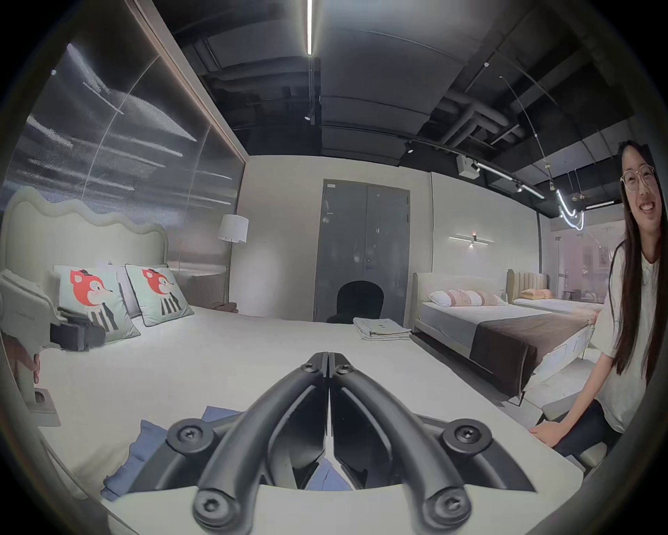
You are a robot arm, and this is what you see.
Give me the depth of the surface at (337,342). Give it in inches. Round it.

38

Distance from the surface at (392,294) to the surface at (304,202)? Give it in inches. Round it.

79

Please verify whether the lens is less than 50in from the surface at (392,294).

no

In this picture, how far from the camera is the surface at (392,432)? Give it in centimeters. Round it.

5

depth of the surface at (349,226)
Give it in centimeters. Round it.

299

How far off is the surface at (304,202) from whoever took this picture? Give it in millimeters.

2944

